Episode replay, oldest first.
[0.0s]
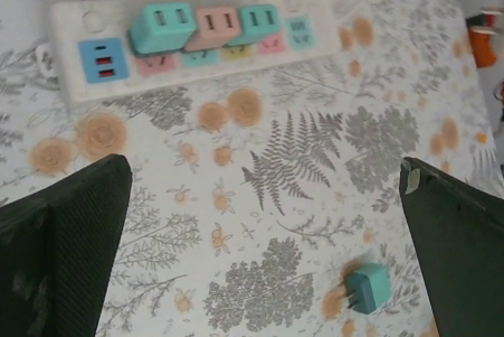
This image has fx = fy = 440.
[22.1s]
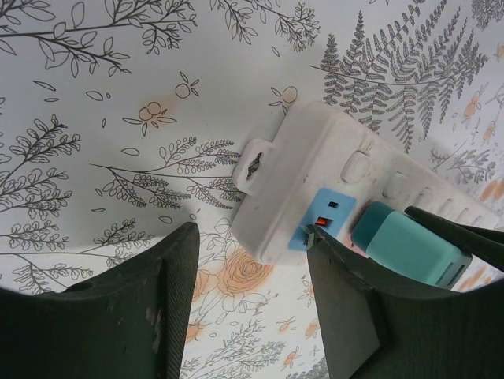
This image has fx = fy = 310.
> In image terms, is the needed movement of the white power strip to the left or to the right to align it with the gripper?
left
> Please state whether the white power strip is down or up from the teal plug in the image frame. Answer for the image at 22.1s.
up
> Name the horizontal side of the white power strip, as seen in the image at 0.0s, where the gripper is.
right
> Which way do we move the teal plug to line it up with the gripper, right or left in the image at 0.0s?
left
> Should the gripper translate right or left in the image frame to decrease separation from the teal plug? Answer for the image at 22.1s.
right
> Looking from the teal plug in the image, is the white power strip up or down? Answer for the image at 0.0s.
up
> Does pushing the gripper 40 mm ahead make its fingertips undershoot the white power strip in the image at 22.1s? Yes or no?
no
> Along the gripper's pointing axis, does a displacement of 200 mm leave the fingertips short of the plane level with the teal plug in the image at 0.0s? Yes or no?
no
